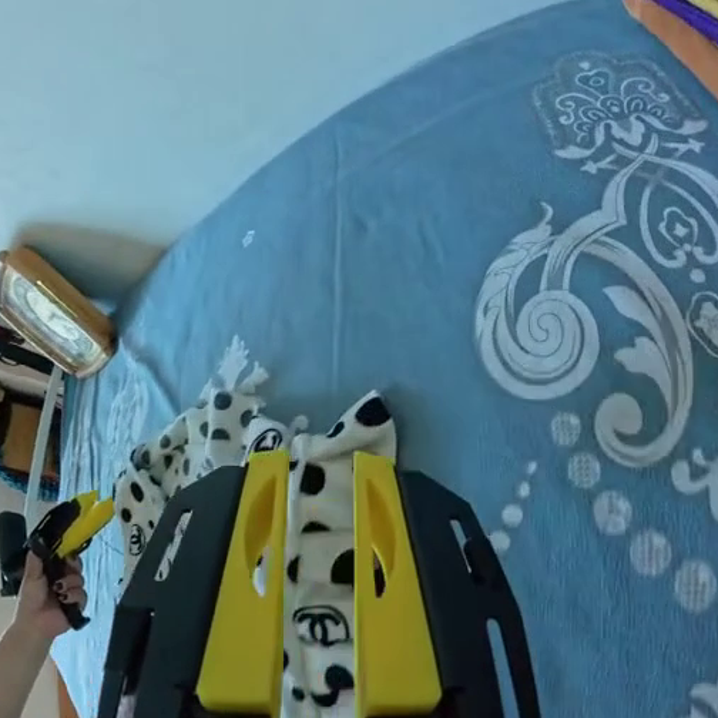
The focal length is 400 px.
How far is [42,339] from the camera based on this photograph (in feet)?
3.349

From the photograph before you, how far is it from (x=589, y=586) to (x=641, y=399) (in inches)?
3.72

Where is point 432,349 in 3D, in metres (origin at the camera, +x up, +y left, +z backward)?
(0.007, -0.049, -0.271)

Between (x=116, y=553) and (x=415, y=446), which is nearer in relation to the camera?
(x=415, y=446)

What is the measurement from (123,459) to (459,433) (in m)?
0.656

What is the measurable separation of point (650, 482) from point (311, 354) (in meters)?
0.274

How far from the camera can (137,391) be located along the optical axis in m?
0.677

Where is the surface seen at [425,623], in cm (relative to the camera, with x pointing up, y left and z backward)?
(-4.8, -1.4, -6.2)

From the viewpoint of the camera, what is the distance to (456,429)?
0.776 ft

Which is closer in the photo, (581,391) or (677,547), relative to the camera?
(677,547)

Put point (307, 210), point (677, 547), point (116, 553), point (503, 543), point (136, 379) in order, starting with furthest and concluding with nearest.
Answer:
point (136, 379) > point (116, 553) > point (307, 210) > point (503, 543) > point (677, 547)

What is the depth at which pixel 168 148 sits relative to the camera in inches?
22.48

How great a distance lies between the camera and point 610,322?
0.651 ft

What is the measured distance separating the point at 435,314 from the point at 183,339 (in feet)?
1.426

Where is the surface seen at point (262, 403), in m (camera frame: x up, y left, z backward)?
(-0.041, 0.093, -0.379)

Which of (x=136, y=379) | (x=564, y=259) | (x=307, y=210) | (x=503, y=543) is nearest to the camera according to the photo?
(x=503, y=543)

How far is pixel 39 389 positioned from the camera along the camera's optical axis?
6.634 ft

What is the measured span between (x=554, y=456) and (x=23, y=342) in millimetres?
1601

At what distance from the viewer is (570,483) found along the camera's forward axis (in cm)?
18.1

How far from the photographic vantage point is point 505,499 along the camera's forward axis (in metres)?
0.200

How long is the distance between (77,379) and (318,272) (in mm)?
1154

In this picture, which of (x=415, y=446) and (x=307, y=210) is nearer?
(x=415, y=446)

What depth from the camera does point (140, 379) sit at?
67.5cm
